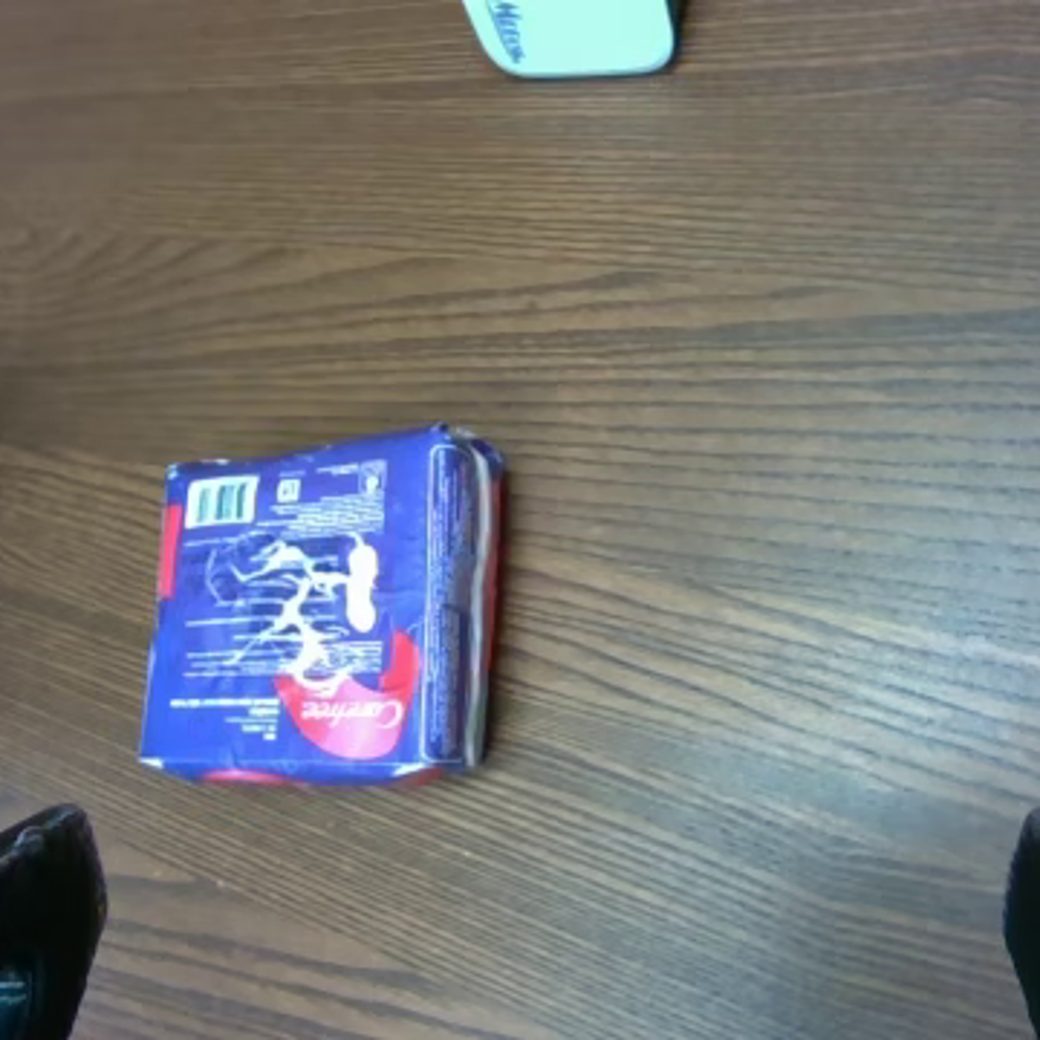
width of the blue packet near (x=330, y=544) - 13 centimetres
